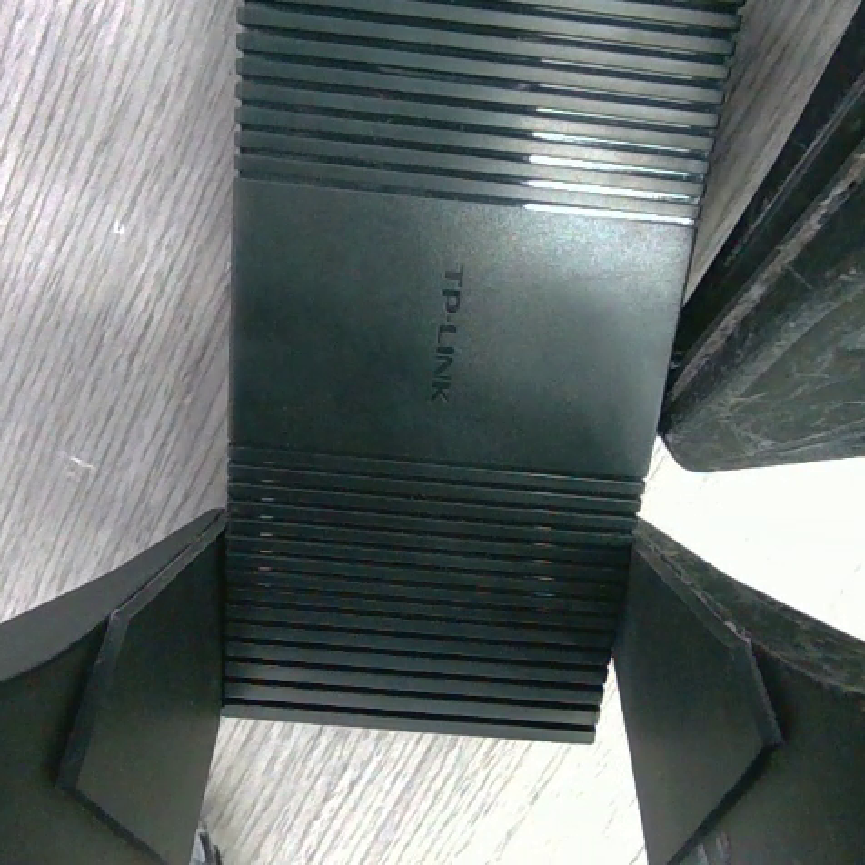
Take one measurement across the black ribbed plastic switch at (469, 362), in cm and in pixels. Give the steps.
Real span ≈ 6.4 cm
Edge pixels: (233, 356), (666, 367)
Span in the image = √((666 - 233)² + (367 - 356)²) = 433 px
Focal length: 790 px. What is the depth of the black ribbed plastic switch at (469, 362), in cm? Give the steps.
Depth = focal length · real span / span in the image = 790 · 6.4 / 433 = 11.7 cm
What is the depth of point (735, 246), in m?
0.116
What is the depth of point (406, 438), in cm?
11.9
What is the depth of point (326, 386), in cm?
11.7
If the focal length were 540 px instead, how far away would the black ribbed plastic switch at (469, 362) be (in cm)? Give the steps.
Depth = focal length · real span / span in the image = 540 · 6.4 / 433 = 8.0 cm
